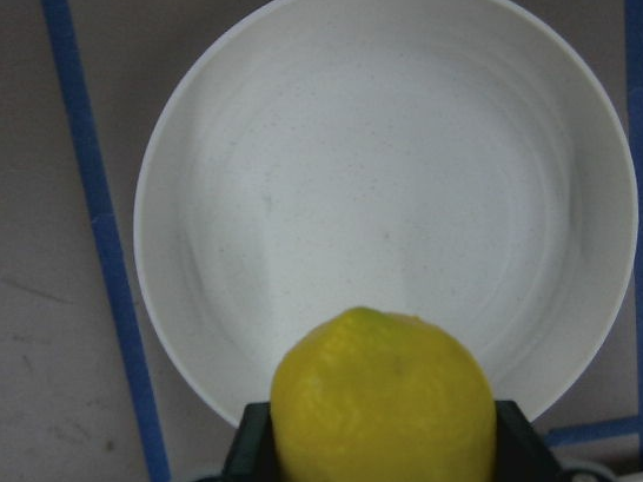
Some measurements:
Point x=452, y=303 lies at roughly 0.243 m from the camera.
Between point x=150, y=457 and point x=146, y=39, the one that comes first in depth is point x=146, y=39.
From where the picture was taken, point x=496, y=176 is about 0.231 m away.
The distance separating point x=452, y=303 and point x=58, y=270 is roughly 0.171 m.
